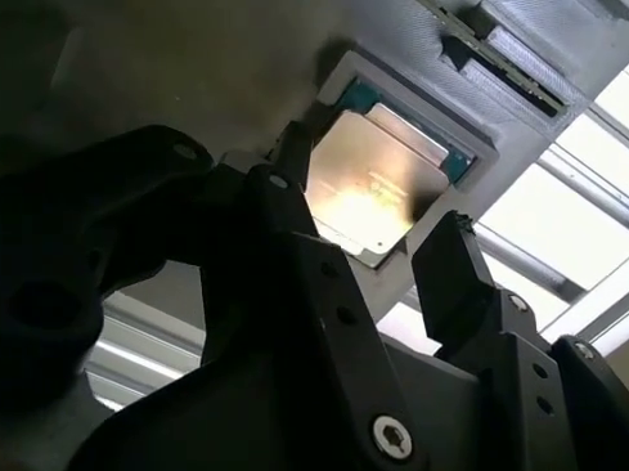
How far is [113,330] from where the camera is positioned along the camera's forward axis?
232 millimetres

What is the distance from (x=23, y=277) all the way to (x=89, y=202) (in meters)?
0.020

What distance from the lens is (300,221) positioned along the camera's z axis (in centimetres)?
10.1

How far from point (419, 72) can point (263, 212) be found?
0.269 ft

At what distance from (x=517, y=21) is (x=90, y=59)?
12.9 centimetres

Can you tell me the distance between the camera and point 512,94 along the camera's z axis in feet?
0.436

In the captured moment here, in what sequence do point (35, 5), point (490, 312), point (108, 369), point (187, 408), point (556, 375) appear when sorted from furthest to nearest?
1. point (108, 369)
2. point (35, 5)
3. point (490, 312)
4. point (556, 375)
5. point (187, 408)

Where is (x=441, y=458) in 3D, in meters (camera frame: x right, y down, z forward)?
(0.018, 0.032, 0.072)

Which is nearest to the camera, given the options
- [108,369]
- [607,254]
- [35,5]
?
[35,5]

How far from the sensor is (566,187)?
180mm

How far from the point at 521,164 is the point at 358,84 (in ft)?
0.211

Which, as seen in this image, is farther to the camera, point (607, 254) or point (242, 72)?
point (607, 254)

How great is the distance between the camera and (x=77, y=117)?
0.552 feet

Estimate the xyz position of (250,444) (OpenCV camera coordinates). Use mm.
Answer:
(-8, 26, 65)

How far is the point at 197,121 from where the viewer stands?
0.166m

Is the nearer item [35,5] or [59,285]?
[59,285]

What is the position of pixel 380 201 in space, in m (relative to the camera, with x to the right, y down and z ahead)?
(0.021, -0.011, 0.163)

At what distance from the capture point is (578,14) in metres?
0.139

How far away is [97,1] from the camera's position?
0.485ft

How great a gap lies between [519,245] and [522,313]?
8.6 centimetres

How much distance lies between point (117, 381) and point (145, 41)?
167 mm

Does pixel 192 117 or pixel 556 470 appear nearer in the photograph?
pixel 556 470

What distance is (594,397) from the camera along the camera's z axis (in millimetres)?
97
